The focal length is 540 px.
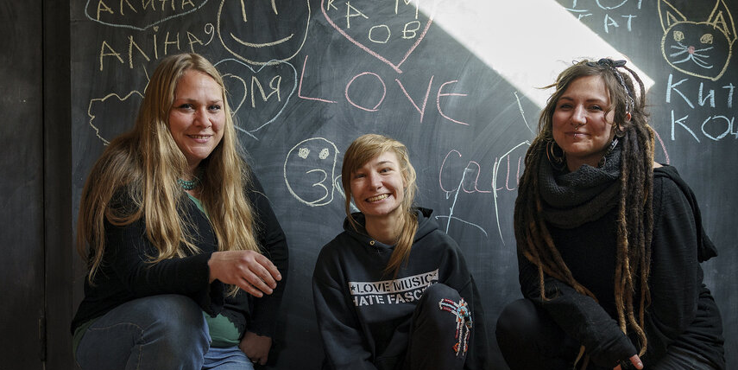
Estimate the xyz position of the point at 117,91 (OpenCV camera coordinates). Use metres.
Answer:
(-0.94, -0.35, 2.04)

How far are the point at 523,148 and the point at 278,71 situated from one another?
3.09ft

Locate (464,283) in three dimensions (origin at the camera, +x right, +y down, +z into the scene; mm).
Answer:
(285, 291, 1588)

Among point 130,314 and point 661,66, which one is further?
point 661,66

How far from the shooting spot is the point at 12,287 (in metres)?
2.13

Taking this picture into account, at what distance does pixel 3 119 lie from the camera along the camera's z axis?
215 centimetres

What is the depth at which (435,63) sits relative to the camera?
1965 mm

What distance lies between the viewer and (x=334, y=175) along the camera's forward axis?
199cm

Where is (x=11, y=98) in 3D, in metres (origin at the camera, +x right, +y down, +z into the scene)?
(-1.39, -0.34, 2.15)

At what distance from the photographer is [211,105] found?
5.43ft

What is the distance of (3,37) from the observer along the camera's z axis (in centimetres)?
216

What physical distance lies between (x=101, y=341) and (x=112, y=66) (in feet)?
3.62

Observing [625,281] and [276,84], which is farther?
[276,84]

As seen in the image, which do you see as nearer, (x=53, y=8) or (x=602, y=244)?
(x=602, y=244)

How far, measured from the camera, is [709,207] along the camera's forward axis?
1.89 m

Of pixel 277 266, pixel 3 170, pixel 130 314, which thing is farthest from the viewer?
pixel 3 170

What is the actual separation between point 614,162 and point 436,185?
68cm

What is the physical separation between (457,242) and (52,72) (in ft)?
5.60

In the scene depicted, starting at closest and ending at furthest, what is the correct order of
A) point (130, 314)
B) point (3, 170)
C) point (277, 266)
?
point (130, 314) < point (277, 266) < point (3, 170)

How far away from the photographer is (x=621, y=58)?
192 cm

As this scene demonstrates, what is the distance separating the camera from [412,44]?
197 centimetres

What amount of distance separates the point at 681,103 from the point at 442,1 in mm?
932

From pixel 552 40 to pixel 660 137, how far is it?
20.5 inches
